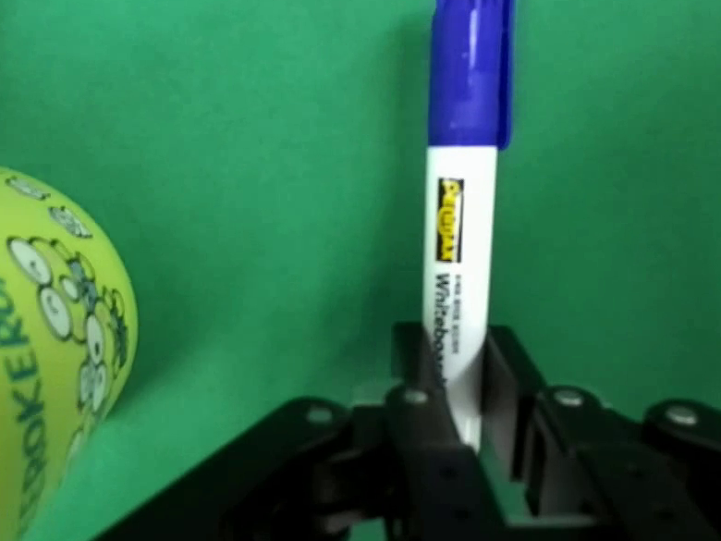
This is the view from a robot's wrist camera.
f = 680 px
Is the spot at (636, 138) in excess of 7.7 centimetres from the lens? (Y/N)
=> Y.
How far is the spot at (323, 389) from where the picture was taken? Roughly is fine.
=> 19 centimetres.
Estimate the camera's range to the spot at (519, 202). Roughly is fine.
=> 18 centimetres.
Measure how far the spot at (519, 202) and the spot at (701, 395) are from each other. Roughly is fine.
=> 8 centimetres.
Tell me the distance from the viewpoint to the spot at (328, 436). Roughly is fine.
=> 12 centimetres.
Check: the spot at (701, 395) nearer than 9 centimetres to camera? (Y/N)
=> N.
